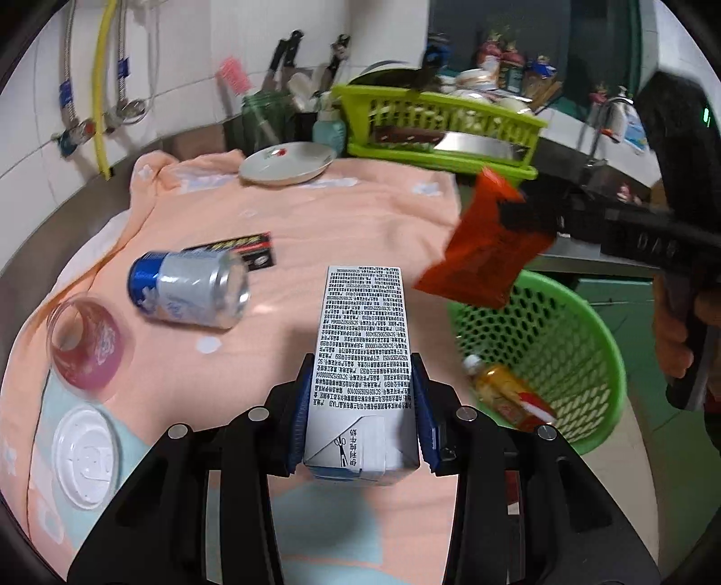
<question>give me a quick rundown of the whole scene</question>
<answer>It's a kitchen counter covered with a peach cloth, with a can, a cup, a white lid and a plate on it. One gripper holds a printed carton in front, and another on the right holds an orange-red wrapper near a green basket. A lime green rack full of kitchen items sits at the back by the tiled wall.</answer>
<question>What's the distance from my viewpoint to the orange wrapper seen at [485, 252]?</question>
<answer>164 mm</answer>
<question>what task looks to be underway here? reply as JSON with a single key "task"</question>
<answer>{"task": "clearing items off the counter into a basket"}</answer>
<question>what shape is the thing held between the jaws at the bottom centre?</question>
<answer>It's a rectangular box shape.</answer>
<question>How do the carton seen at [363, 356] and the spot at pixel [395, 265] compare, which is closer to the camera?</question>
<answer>the carton seen at [363, 356]</answer>
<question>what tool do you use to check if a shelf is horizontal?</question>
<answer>A spirit level</answer>
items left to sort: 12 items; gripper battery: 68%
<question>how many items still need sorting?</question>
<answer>There are 12 items left to sort.</answer>
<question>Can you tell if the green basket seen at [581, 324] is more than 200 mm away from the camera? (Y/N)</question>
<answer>Y</answer>
